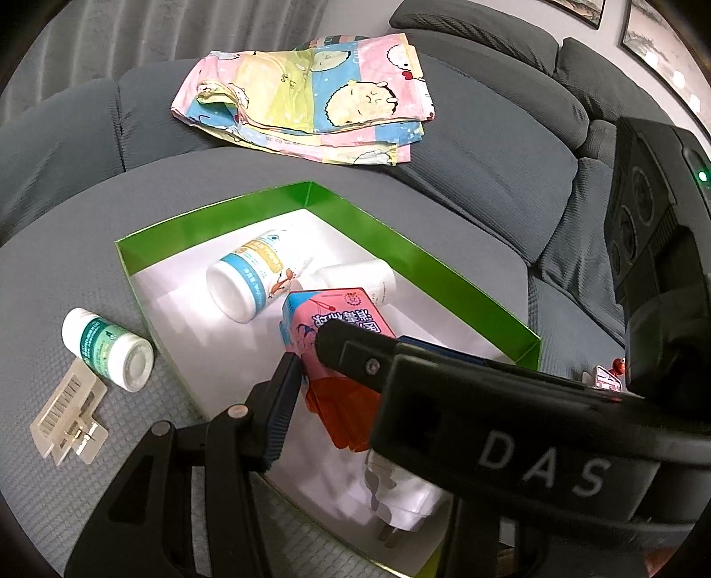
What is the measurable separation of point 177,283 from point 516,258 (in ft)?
1.862

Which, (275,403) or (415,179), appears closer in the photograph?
(275,403)

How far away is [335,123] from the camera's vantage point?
0.524 meters

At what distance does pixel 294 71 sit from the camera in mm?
514

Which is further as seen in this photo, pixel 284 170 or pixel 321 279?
pixel 284 170

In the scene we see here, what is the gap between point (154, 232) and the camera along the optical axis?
15.3 centimetres

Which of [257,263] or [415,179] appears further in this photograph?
[415,179]

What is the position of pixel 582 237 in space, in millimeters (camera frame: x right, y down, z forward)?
(509, -126, 449)

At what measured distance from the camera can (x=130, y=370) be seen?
12.4 centimetres

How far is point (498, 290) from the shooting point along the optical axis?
0.364 metres

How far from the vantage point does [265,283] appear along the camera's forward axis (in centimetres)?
19.0

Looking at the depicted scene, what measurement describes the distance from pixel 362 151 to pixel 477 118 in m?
0.281

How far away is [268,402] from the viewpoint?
84 mm

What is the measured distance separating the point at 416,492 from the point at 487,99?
29.06 inches

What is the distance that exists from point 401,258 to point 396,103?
0.452 metres

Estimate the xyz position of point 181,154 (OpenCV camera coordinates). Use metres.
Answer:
(-0.350, -0.282, 0.419)

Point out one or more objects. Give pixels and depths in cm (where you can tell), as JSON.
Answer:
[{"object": "green-labelled bottle", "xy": [107, 351]}, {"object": "barcode", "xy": [67, 414]}, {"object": "pink box", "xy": [340, 302], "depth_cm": 15.4}, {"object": "green box", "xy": [213, 222], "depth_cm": 19.8}, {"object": "white plug", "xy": [400, 503], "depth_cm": 11.0}, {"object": "folded cartoon-print cloth", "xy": [307, 102], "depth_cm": 52.7}]

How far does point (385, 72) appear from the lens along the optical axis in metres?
0.479
